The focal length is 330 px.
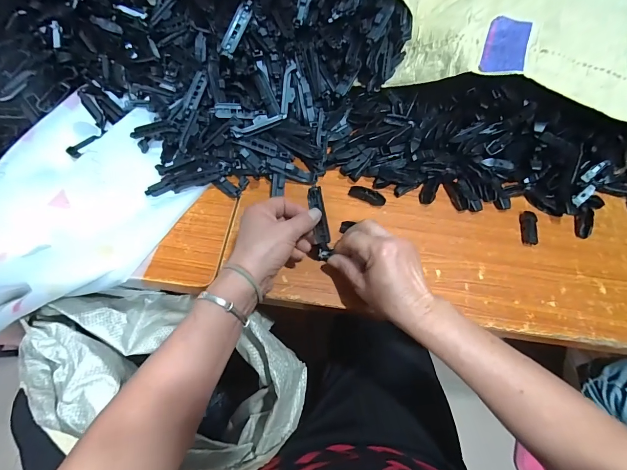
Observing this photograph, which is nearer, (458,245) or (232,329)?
(232,329)

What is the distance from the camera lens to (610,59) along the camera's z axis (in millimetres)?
410

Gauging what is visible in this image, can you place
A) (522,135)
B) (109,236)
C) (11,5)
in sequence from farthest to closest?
(11,5), (522,135), (109,236)

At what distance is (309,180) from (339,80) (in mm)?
165

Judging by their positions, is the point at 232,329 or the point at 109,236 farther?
the point at 109,236

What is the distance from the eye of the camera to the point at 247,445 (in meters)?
0.422

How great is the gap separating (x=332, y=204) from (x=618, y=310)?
0.385m

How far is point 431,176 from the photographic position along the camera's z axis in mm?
479

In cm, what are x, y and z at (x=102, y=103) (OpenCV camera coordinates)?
(-31.8, -19.9, 49.6)

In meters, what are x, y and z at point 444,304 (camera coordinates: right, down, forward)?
(0.134, 0.072, 0.338)

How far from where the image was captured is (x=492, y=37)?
0.442 meters

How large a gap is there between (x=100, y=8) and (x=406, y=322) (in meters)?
0.672

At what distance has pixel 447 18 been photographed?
0.470 meters

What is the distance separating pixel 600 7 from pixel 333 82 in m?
0.368

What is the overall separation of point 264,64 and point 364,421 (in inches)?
19.82

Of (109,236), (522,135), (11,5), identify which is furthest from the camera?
(11,5)

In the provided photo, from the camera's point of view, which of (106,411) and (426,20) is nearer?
(106,411)

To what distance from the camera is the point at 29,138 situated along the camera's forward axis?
437 millimetres

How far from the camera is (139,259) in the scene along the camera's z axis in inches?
16.16

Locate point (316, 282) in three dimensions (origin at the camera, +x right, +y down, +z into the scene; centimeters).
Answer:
(0.4, 6.0, 41.4)

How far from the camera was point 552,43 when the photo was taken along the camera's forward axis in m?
0.423

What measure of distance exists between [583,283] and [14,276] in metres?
0.687

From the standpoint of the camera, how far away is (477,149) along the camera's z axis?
48.1 centimetres
